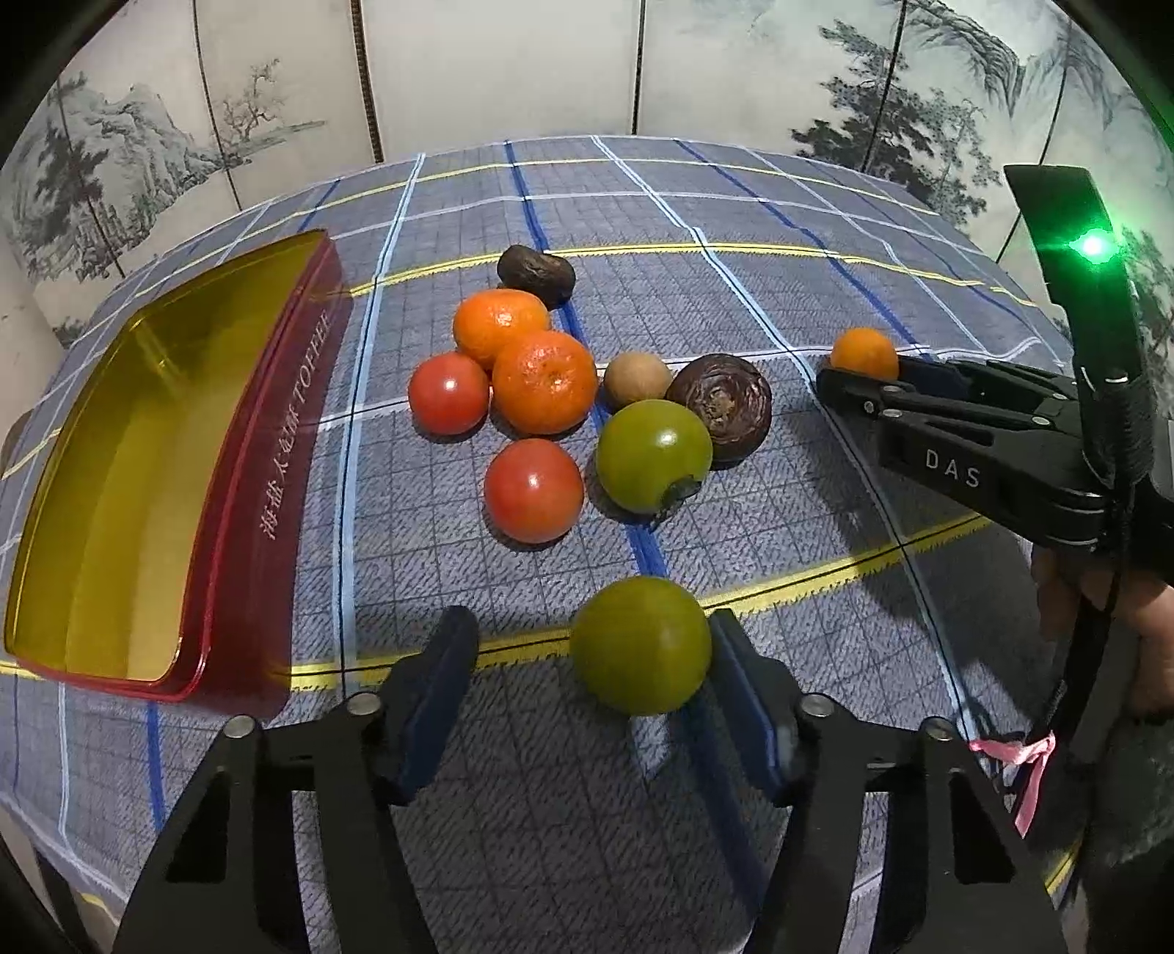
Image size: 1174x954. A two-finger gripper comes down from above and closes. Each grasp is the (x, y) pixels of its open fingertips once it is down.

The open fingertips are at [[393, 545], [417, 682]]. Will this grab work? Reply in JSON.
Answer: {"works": false, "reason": "misses"}

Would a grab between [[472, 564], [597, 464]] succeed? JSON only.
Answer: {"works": false, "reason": "blocked"}

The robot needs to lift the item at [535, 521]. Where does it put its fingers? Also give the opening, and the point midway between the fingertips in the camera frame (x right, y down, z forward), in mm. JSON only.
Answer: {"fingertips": [[444, 513], [622, 556]], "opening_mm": 59, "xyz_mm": [-18, 11, 139]}

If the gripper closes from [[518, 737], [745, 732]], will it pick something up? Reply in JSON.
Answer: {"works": false, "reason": "slips"}

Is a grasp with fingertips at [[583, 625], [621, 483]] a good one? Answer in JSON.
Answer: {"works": false, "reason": "finger_hits_object"}

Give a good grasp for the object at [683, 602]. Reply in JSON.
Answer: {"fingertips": [[546, 602], [723, 707]]}

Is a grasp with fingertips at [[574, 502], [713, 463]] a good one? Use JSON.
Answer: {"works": false, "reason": "blocked"}

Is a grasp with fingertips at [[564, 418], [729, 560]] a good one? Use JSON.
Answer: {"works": false, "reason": "blocked"}

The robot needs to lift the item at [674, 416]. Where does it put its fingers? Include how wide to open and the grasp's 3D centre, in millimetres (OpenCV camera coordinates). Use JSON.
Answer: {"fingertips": [[590, 432], [715, 523]], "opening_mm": 54, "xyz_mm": [21, -8, 151]}

